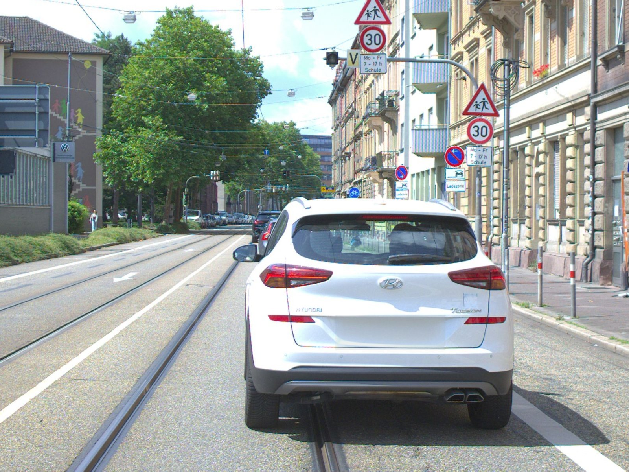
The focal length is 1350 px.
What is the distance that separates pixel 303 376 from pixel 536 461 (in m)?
1.61

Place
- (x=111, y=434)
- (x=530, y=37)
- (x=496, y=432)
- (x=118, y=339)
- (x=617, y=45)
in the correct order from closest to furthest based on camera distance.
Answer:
(x=496, y=432)
(x=111, y=434)
(x=118, y=339)
(x=617, y=45)
(x=530, y=37)

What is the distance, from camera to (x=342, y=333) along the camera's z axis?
8.41 metres

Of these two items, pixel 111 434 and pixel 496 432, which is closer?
pixel 496 432

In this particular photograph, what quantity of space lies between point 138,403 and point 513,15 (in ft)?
94.4

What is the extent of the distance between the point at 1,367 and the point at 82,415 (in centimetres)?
332

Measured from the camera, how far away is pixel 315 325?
841 centimetres

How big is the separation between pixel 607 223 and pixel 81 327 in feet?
48.6

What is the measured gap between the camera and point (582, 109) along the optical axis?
103ft

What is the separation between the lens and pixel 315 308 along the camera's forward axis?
8423 mm

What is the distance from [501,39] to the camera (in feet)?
143

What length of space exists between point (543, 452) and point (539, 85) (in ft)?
96.4

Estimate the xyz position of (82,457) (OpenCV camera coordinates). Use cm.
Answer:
(-146, 139, 850)

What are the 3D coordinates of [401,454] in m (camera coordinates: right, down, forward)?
(0.56, 1.40, 8.70)

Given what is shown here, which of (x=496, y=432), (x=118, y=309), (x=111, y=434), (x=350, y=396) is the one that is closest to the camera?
(x=350, y=396)

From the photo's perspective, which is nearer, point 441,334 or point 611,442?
point 441,334

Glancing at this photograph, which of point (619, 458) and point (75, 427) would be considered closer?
point (619, 458)

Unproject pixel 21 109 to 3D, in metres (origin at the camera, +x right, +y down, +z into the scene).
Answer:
(-12.57, -5.38, 57.71)

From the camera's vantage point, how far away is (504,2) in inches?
1486

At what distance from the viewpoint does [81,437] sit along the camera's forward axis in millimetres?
9224

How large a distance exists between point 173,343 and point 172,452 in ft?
23.5

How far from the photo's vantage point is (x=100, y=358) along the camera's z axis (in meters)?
14.1

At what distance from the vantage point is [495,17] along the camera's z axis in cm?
3976
